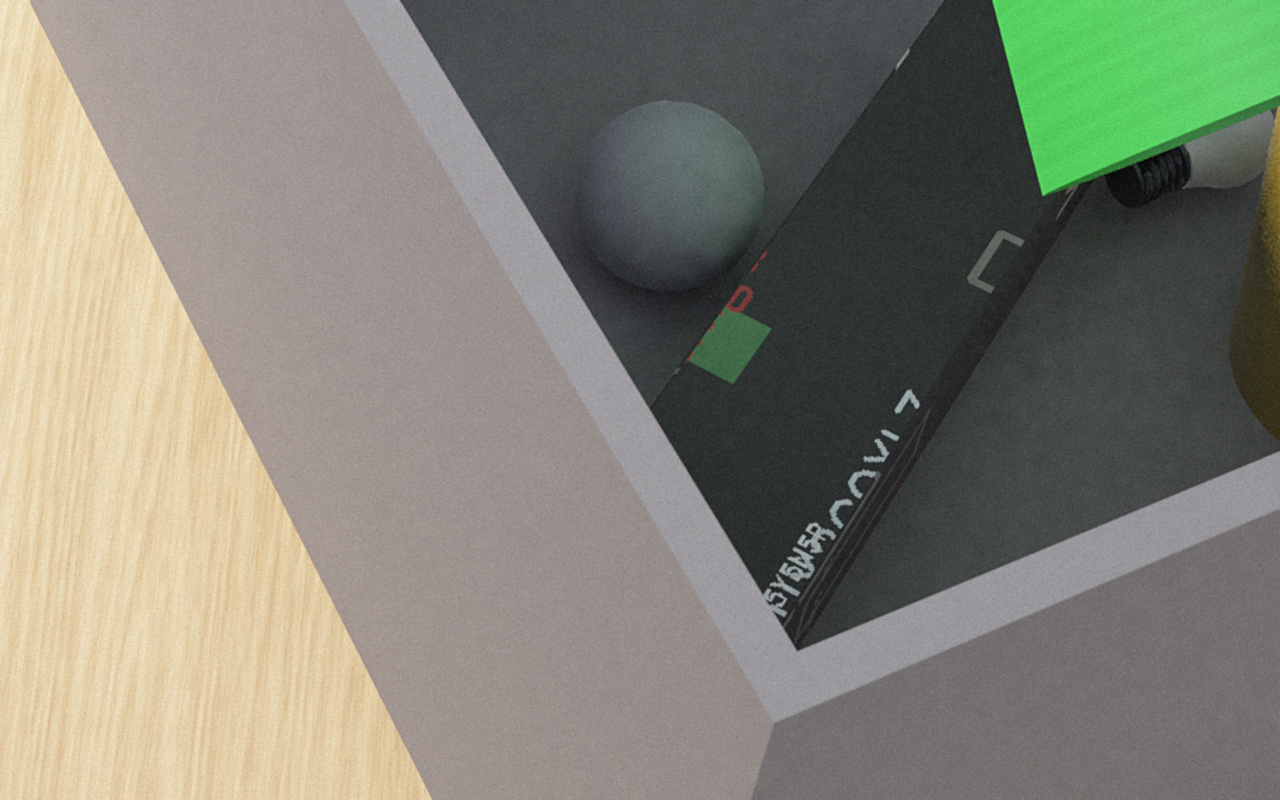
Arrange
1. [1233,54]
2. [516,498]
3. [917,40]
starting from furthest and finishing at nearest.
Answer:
[917,40] → [1233,54] → [516,498]

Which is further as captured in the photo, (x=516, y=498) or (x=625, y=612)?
(x=516, y=498)

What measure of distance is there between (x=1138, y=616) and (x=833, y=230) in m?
0.198

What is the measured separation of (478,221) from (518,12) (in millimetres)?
261

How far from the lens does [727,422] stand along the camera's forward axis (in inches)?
18.61

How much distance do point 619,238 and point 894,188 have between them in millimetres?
57

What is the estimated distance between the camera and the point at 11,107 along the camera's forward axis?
548mm

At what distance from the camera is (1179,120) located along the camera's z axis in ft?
1.289

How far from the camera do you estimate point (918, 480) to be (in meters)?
0.511

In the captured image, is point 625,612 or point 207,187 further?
point 207,187

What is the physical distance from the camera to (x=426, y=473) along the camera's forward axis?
15.29 inches

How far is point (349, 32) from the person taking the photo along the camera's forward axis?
0.347 metres

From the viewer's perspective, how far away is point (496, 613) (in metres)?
0.378

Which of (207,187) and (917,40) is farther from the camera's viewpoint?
(917,40)

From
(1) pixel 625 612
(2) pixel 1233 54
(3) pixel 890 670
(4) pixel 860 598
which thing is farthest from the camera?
(4) pixel 860 598

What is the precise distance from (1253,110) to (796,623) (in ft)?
0.426

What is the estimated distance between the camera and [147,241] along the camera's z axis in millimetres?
531

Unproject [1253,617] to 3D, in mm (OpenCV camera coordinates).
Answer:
(84, 30, 339)

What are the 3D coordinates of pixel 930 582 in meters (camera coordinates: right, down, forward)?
(0.058, 0.036, 0.497)

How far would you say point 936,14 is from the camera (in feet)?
1.775

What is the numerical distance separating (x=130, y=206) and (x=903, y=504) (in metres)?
0.177

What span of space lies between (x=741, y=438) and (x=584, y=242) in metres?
0.085

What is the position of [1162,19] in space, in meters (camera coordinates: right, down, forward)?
(0.082, -0.060, 0.393)
